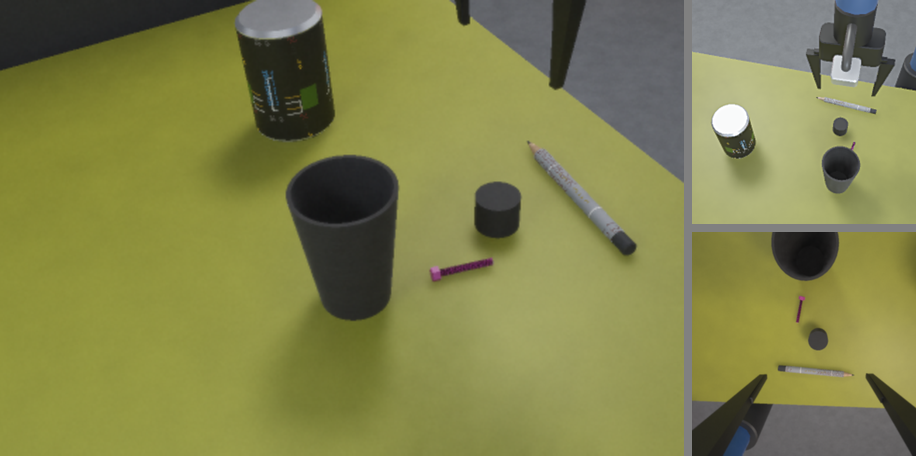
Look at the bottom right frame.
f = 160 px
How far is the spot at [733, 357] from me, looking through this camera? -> About 12.9 in from the camera.
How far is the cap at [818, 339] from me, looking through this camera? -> About 10.7 in from the camera.
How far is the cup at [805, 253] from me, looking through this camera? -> About 10.1 in from the camera.
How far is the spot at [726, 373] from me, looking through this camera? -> About 13.4 in from the camera.
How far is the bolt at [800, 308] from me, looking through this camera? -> About 11.0 in from the camera.
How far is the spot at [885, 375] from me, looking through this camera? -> About 12.1 in from the camera.
